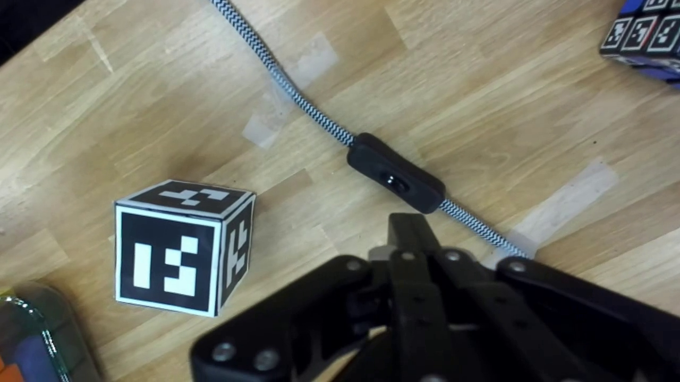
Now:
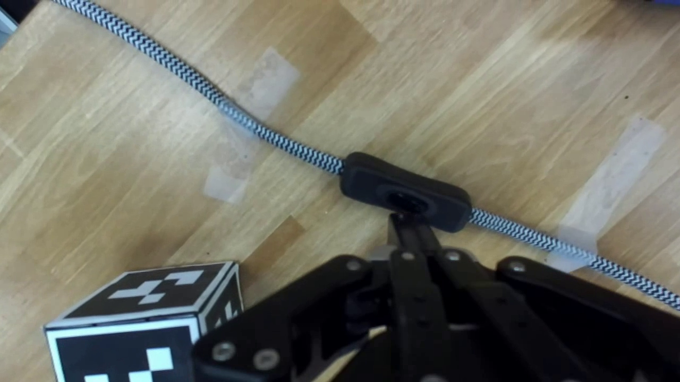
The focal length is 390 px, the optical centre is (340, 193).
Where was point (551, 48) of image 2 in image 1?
[545, 88]
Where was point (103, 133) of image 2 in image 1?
[176, 68]
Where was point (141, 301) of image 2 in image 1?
[183, 202]
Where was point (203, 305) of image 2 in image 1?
[227, 216]
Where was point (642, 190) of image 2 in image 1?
[585, 219]
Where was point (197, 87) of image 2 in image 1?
[257, 51]
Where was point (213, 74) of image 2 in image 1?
[271, 42]
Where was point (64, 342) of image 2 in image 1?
[126, 216]
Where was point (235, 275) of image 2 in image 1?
[251, 202]
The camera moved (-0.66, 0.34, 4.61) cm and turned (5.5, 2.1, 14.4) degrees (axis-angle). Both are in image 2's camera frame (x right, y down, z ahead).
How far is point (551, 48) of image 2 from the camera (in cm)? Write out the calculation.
Match in image 1: (545, 88)
Lens distortion: small
Corrected for the turn = (545, 88) rotated by (-5.5, -2.1, -14.4) degrees = (496, 85)
Disparity in x = 496 − 551 = -55 px
Pixels from centre = 496 − 340 = 156 px
Depth = (focal length × move right − pixels from centre × move ahead) ÷ disparity = (390 × (-0.66) − 156 × 4.61) ÷ (-55) = (-257.4 − 719.16) ÷ (-55) = -976.56 ÷ (-55) = 17.8 cm
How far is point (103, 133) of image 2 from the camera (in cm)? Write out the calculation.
Match in image 1: (176, 68)
Lens distortion: small
Corrected for the turn = (176, 68) rotated by (-5.5, -2.1, -14.4) degrees = (141, 152)
Disparity in x = 141 − 103 = 38 px
Pixels from centre = 141 − 340 = -199 px
Depth = (focal length × move right − pixels from centre × move ahead) ÷ disparity = (390 × (-0.66) − (-199) × 4.61) ÷ 38 = (-257.4 − (-917.39)) ÷ 38 = 659.99 ÷ 38 = 17.4 cm
